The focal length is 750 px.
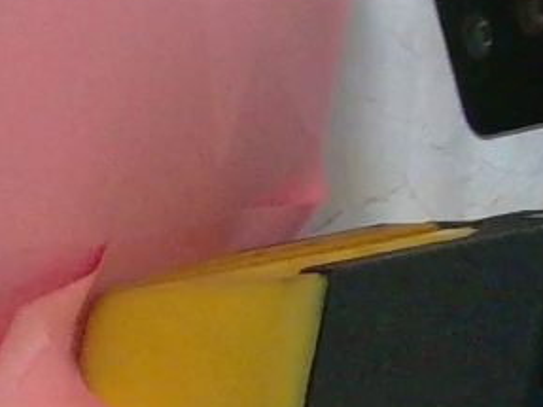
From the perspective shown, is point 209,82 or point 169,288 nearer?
point 169,288

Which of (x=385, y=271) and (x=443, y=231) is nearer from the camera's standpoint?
(x=385, y=271)

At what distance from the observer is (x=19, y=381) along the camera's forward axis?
109mm

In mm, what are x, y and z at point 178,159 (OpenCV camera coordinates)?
(-16, -8, 130)

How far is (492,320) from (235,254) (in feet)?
0.181

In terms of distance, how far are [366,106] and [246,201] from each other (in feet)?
0.167

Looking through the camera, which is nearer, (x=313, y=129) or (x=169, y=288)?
(x=169, y=288)

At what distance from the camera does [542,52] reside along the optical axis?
0.142 metres

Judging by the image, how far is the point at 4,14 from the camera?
3.61 inches

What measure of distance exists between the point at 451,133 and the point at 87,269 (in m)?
0.157

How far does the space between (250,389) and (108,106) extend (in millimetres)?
47

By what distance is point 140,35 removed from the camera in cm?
11.4

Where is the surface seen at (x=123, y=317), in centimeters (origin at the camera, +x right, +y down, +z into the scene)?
(-2.3, 1.8, 11.3)

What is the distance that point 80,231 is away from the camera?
0.113 m

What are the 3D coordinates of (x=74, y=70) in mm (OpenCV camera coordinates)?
(-28, -19, 104)

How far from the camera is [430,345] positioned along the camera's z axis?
4.11 inches

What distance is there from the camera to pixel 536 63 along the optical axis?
144mm

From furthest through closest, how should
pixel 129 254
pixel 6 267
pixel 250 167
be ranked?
pixel 250 167 > pixel 129 254 > pixel 6 267

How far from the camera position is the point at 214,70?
13.2 centimetres

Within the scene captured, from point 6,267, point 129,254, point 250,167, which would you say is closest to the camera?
point 6,267

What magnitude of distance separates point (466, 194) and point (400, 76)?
86 millimetres

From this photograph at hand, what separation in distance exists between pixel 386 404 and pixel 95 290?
49 mm

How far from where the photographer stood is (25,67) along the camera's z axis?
97 millimetres
